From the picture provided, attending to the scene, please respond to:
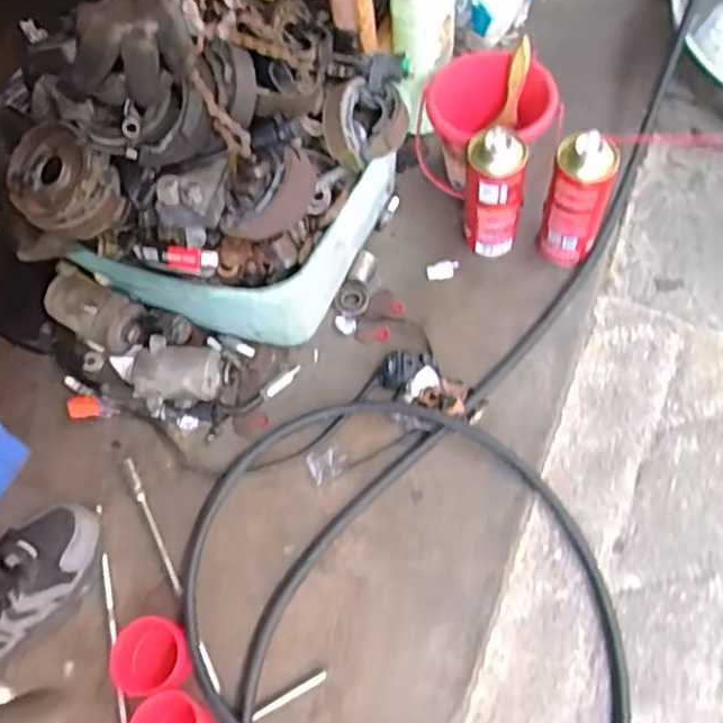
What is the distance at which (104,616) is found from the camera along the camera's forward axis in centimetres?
75.3

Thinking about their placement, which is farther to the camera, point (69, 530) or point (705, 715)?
point (69, 530)

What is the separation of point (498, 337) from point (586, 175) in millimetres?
207

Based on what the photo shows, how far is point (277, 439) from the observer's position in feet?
2.687

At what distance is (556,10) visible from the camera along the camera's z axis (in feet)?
3.758

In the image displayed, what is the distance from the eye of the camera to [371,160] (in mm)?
782

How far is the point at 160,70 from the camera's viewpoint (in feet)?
2.274

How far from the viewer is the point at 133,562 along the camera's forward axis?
0.777 meters

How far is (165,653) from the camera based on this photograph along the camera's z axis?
689 millimetres

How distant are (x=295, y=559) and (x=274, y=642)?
0.084 meters

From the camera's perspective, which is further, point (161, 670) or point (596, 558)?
point (596, 558)

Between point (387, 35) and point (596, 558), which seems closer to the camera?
point (596, 558)

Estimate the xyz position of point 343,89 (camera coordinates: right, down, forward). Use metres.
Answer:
(-0.020, -0.304, 0.797)

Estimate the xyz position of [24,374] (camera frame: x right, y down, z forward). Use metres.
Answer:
(-0.419, 0.017, 0.890)

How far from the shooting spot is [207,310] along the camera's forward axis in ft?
2.657

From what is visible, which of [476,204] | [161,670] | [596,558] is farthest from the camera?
[476,204]

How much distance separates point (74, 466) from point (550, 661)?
56.1 cm

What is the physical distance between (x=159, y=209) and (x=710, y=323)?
64.8cm

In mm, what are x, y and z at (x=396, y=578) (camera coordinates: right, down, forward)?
(36, 226, 749)

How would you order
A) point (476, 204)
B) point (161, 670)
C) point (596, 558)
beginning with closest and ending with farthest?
1. point (161, 670)
2. point (596, 558)
3. point (476, 204)

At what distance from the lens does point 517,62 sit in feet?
2.913

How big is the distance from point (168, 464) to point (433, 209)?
1.560ft

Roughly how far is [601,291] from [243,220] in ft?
1.485
